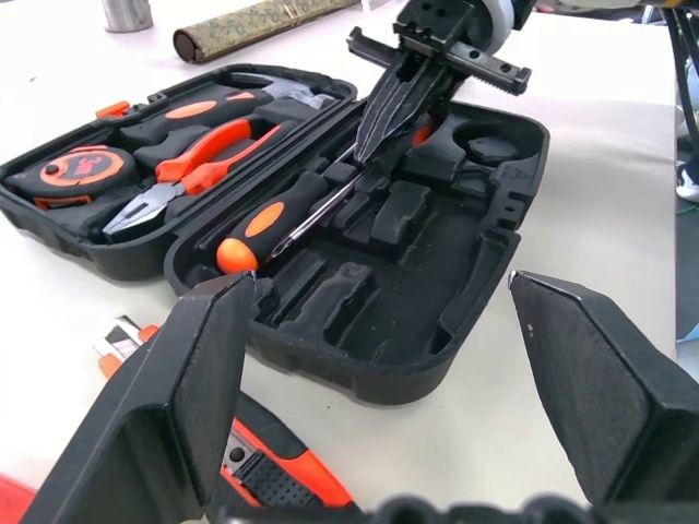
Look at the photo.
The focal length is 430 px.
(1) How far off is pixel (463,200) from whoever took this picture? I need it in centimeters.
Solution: Approx. 26.2 centimeters
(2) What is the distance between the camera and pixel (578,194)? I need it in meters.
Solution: Approx. 0.278 meters
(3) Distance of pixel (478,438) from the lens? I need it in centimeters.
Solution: Approx. 15.8 centimeters
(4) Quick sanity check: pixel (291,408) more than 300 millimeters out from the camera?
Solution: No
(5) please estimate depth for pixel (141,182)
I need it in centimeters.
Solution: Approx. 26.5 centimeters
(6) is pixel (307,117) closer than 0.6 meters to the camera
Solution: Yes
